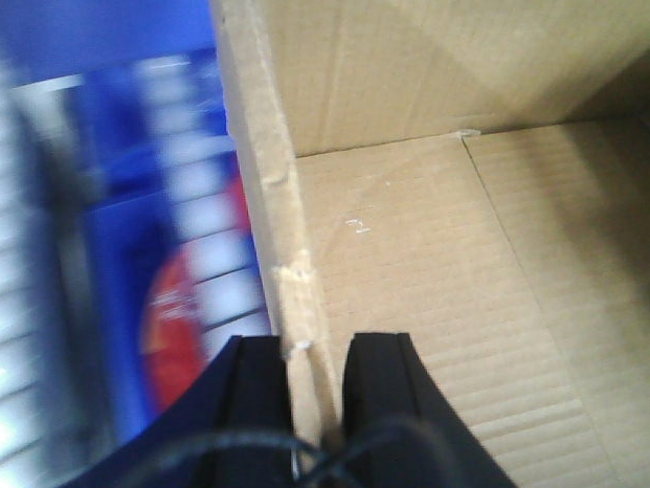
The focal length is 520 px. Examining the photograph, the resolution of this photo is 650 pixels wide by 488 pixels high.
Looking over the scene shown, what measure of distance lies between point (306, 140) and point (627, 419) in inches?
9.53

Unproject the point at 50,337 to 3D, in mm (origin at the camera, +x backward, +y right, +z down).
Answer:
(-352, -186, 63)

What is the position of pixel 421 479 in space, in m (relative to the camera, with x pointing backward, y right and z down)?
(-0.070, 0.013, 0.031)

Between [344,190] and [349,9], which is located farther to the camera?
[344,190]

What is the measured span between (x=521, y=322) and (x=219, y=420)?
10.36 inches

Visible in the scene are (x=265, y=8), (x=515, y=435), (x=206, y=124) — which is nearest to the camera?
(x=265, y=8)

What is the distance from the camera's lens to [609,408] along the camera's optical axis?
300 mm

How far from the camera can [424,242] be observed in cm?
32.3

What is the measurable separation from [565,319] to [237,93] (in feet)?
0.86

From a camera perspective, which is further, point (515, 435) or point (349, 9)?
point (515, 435)

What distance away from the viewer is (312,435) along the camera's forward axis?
0.286 feet

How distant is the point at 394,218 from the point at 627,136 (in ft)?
0.62

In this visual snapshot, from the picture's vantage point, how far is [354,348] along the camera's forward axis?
0.334 ft

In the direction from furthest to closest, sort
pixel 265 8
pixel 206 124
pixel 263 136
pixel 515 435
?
pixel 206 124 > pixel 515 435 > pixel 265 8 > pixel 263 136

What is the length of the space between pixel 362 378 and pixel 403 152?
26.0 cm

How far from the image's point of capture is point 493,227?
331 millimetres

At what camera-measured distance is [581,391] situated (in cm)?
30.1

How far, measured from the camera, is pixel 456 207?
1.094 feet

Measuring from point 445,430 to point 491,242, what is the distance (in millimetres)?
262

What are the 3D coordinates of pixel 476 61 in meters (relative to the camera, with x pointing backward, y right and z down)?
(-0.283, 0.083, -0.100)

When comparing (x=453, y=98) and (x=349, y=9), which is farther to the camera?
(x=453, y=98)

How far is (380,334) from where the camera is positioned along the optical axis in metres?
0.11

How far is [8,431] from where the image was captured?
30.2cm
